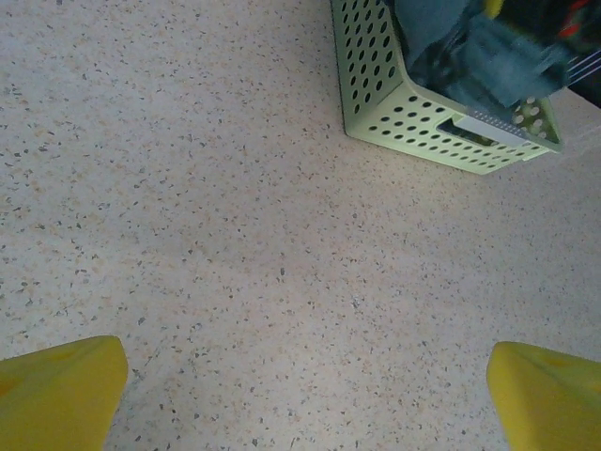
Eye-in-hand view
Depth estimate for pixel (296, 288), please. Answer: 10.1 inches
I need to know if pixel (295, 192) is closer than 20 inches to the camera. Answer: yes
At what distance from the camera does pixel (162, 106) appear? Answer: 9.9 inches
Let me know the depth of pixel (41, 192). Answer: 7.9 inches
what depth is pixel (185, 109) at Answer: 10.2 inches
